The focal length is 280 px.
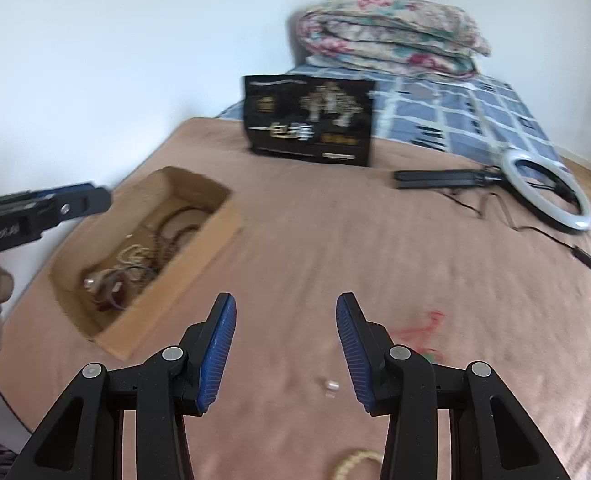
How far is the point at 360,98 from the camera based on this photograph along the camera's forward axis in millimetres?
399

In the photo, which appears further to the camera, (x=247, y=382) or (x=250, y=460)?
(x=247, y=382)

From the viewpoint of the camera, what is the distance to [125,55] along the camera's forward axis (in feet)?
1.324

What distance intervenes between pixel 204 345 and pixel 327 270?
0.856 feet

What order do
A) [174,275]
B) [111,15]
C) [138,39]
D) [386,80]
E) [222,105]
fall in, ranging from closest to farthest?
[174,275], [111,15], [138,39], [222,105], [386,80]

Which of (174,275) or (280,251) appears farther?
(280,251)

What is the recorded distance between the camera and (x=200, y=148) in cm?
55.5

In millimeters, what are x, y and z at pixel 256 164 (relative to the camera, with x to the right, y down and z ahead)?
(-71, -138, 497)

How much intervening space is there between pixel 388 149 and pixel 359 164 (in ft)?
0.275

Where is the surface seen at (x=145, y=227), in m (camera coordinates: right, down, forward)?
(-0.236, -0.018, 0.399)

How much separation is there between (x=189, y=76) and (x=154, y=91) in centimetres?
11.9

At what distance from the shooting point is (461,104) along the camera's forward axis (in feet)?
2.330

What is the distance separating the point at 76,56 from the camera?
0.307m

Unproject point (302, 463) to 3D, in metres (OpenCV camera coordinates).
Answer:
(0.008, 0.202, 0.194)

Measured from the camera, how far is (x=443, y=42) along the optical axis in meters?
0.716

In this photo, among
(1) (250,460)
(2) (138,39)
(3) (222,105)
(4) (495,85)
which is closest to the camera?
(1) (250,460)

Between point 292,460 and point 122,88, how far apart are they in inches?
26.08

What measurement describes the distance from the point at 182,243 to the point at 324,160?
0.914 feet

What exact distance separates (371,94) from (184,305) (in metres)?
0.405

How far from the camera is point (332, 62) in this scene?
3.112ft

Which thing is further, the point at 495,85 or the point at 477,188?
the point at 495,85

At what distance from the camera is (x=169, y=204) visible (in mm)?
428

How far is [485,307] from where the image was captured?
27.6cm
